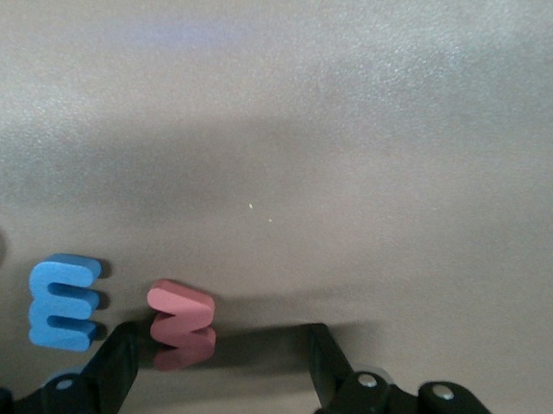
Would a rightward swipe starting at the red-pink zigzag letter @ 182,325, as seen by the camera, head toward the blue m-like letter @ 62,300?

no

A lid slides in horizontally and hides the red-pink zigzag letter @ 182,325 only after hiding the blue m-like letter @ 62,300. From which side of the image does it enter: right or left?

left

